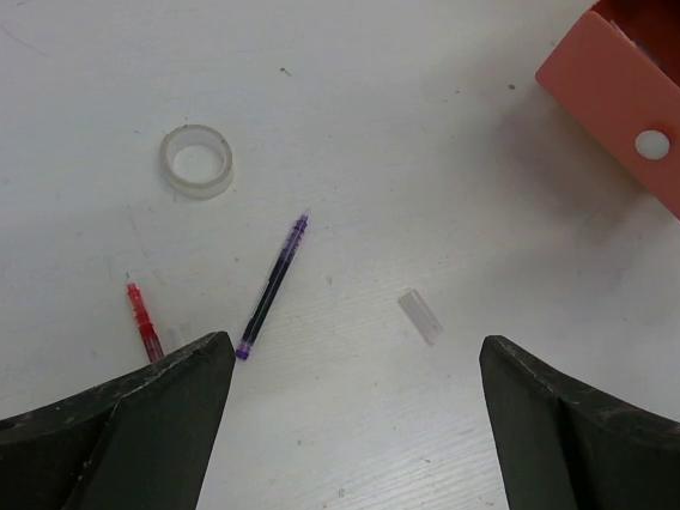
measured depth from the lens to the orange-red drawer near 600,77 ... 30.4 cm
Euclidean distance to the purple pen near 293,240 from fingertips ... 21.4 cm
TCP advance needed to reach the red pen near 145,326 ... 9.8 cm
